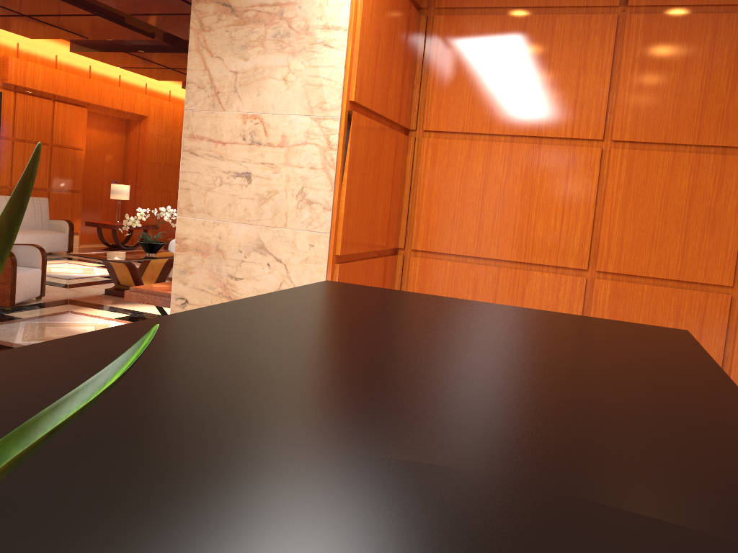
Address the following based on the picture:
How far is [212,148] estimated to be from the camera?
3507 millimetres

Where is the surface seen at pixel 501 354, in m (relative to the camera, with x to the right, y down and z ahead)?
(0.22, 0.17, 1.07)

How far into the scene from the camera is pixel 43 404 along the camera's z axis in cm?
64

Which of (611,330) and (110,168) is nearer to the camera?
(611,330)

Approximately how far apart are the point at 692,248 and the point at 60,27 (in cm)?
805

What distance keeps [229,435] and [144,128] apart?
548 inches

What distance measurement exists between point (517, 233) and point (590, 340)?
287 cm

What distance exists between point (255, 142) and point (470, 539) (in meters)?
3.14

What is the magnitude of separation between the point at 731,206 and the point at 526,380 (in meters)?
3.36

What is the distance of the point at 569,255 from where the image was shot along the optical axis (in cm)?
398

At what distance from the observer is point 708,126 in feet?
12.1

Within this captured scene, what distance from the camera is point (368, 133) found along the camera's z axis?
354 centimetres

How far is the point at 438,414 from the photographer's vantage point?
0.73 metres

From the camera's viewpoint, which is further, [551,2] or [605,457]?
[551,2]

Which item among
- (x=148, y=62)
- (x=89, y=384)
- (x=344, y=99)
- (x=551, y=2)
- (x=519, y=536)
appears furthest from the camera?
(x=148, y=62)

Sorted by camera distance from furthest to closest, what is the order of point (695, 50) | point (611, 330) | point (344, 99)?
point (695, 50) > point (344, 99) > point (611, 330)

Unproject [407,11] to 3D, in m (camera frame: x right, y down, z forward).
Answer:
(0.24, -1.48, 3.95)

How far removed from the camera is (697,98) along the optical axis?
12.2 feet

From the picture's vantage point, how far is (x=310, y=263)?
3343mm

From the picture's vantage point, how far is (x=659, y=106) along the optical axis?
3.78 metres

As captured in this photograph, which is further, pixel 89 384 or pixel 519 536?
pixel 519 536

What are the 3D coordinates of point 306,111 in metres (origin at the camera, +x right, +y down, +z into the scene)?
(-0.32, -0.73, 3.31)

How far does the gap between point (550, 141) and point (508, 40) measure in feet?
2.28
